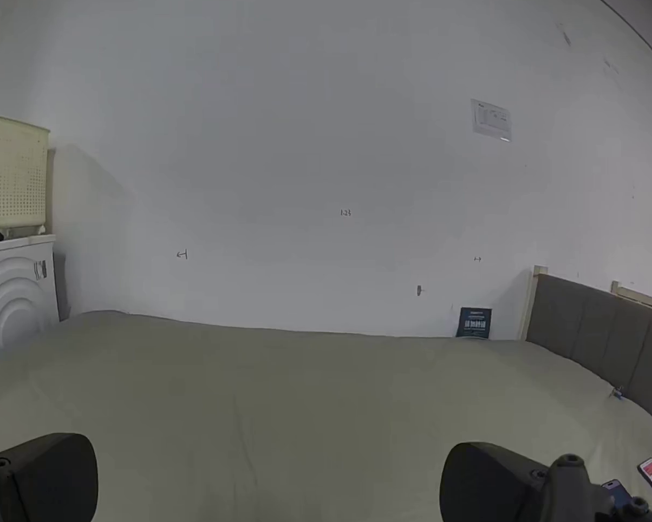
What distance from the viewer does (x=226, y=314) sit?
3.927 feet

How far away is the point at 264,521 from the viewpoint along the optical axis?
311 mm

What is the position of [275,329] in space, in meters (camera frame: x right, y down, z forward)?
(-0.194, 0.268, 1.176)

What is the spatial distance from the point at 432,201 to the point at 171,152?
3.572 feet

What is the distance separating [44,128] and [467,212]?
75.38 inches

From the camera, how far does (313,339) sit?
109.1cm

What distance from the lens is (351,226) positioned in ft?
3.991

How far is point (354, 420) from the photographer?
0.596 meters

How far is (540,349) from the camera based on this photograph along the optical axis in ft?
3.607

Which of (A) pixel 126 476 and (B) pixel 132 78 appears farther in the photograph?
(B) pixel 132 78

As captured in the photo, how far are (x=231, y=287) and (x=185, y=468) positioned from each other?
0.857 metres

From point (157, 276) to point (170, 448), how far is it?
0.898 m

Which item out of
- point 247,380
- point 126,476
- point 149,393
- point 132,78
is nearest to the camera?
point 126,476

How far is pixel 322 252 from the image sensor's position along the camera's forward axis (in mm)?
1215

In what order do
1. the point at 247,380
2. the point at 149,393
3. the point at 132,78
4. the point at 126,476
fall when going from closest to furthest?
the point at 126,476 < the point at 149,393 < the point at 247,380 < the point at 132,78

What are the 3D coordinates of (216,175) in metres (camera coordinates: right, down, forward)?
(-0.418, -0.345, 1.138)

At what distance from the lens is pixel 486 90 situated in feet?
3.986

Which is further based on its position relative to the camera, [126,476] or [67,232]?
[67,232]

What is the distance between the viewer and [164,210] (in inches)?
44.43

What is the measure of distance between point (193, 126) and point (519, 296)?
1.647 meters

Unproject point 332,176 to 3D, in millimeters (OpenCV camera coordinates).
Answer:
(32, -329, 1188)

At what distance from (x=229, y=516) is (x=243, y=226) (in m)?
1.012
